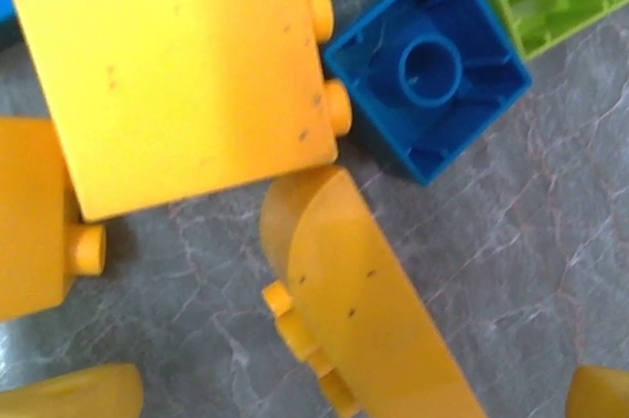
Input: Would a small pan to the left move the blue brick seen at <429, 65> closer to the edge of the picture? Return JSON.
Output: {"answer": "yes"}
Input: Poking the blue brick seen at <429, 65> so it moves toward the image's vertical centre line: left or right side? Return JSON.
Output: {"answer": "right"}
Input: Gust hitting the orange lego seen at <182, 78> on its outward-facing side: would it move right or left in the photo? Return JSON.
Output: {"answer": "right"}
